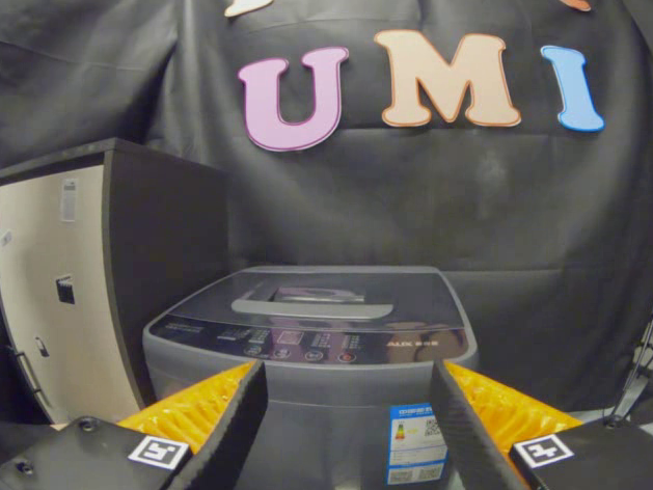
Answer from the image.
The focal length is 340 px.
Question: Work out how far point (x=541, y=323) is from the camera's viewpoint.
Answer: 69.0 centimetres

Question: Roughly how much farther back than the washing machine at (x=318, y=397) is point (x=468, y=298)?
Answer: 44.6 centimetres

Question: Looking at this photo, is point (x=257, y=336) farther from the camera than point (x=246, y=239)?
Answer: no

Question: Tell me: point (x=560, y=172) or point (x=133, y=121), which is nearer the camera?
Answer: point (x=560, y=172)

